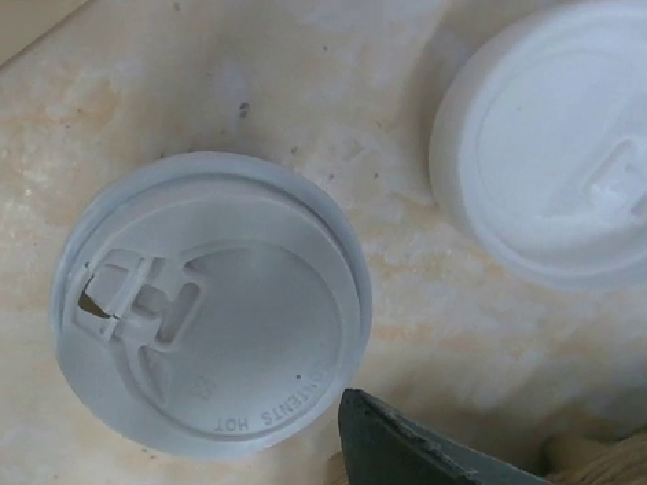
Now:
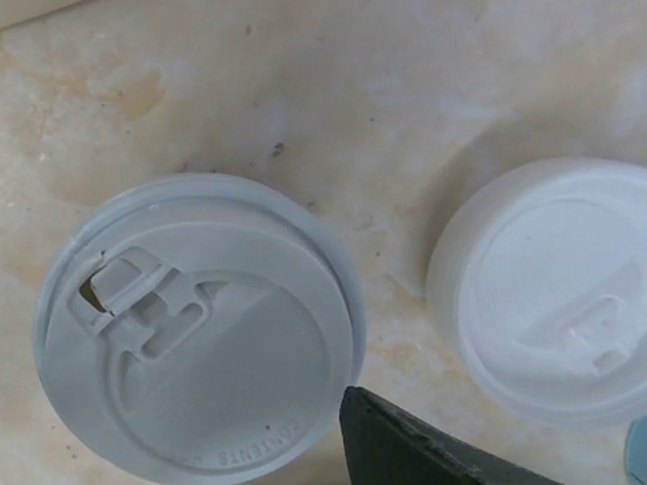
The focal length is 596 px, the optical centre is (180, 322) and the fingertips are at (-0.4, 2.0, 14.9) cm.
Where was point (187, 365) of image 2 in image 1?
[203, 342]
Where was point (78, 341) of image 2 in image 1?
[95, 351]
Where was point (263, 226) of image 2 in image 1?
[226, 191]
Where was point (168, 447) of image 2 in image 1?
[212, 422]
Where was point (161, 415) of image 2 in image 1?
[195, 395]
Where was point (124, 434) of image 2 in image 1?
[169, 424]
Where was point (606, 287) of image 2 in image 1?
[619, 130]
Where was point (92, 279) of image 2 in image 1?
[86, 291]
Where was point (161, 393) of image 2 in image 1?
[188, 375]
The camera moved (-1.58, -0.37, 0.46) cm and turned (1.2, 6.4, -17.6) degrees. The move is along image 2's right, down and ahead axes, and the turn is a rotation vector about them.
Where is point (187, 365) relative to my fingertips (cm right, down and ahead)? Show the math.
In image 1: (203, 342)
Lens distortion: small
Without the rotation = (203, 342) rotated by (-1.2, -6.4, 17.6) degrees = (128, 350)
Disparity in x = 128 - 187 = -59 px
Pixels from centre = 128 - 180 = -52 px
Depth = (focal length * move right - pixels from centre * move ahead) / disparity = (596 * (-1.58) - (-52) * 0.46) / (-59) = (-941.68 - (-23.92)) / (-59) = -917.76 / (-59) = 15.6 cm
Right of the camera = (x - centre x) * depth / focal length = (187 - 180) * 15.6 / 596 = 0.2 cm
Down from the camera = (y - centre y) * depth / focal length = (365 - 322) * 15.6 / 596 = 1.1 cm
From the fingertips = (right, down, depth) - fingertips = (0.2, 1.1, 15.6) - (-0.4, 2.0, 14.9) = (0.6, -0.9, 0.7) cm
Would the fingertips close on that exact spot? maybe
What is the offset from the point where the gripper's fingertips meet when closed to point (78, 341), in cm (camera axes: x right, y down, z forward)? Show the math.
In image 1: (95, 351)
Lens distortion: small
Without the rotation = (95, 351) rotated by (-1.2, -6.4, 17.6) degrees = (20, 326)
Disparity in x = 20 - 78 = -58 px
Pixels from centre = 20 - 180 = -160 px
Depth = (focal length * move right - pixels from centre * move ahead) / disparity = (596 * (-1.58) - (-160) * 0.46) / (-58) = (-941.68 - (-73.6)) / (-58) = -868.08 / (-58) = 15.0 cm
Right of the camera = (x - centre x) * depth / focal length = (78 - 180) * 15.0 / 596 = -2.6 cm
Down from the camera = (y - centre y) * depth / focal length = (341 - 322) * 15.0 / 596 = 0.5 cm
From the fingertips = (right, down, depth) - fingertips = (-2.6, 0.5, 15.0) - (-0.4, 2.0, 14.9) = (-2.2, -1.5, 0.1) cm
Would the fingertips close on that exact spot? maybe
